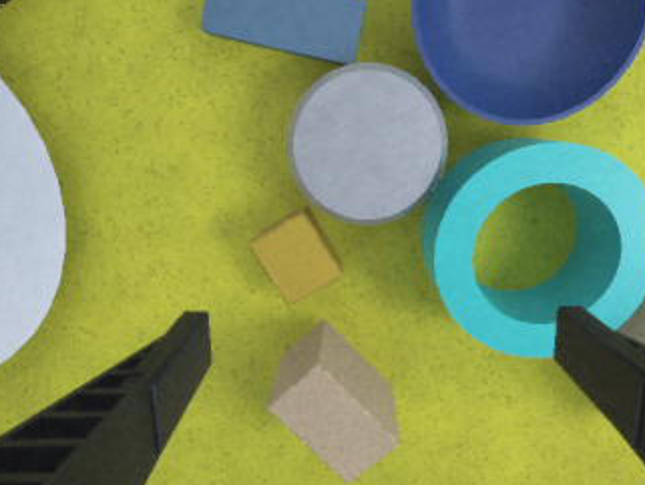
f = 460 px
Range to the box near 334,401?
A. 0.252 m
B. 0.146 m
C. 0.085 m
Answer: A
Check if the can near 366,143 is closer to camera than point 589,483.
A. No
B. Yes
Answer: B
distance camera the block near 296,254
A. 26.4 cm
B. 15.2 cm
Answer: A
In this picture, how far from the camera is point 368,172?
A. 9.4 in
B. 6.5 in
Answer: A
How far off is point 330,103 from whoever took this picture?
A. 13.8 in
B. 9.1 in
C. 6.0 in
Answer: B
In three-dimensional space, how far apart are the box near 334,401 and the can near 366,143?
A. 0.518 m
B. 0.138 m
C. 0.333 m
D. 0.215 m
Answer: B
